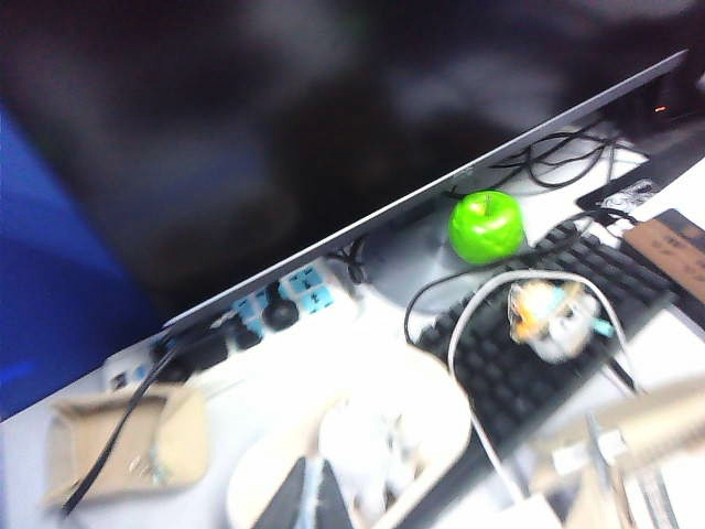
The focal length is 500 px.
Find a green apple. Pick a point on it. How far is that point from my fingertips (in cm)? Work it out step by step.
Where the fingertips would meet: pixel (313, 466), depth ~ 9.5 cm
Green apple: pixel (486, 230), depth ~ 52.3 cm
Forward = object depth - fingertip depth = 52.3 - 9.5 = 42.8 cm
Right of the fingertips ~ 13.9 cm
Down from the fingertips ~ -7.4 cm
Total distance = sqrt(forward**2 + right**2 + down**2) = sqrt(42.8**2 + 13.9**2 + (-7.4)**2) = 45.6 cm
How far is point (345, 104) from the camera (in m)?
0.386
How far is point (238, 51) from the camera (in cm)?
32.4
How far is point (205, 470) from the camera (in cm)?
47.4
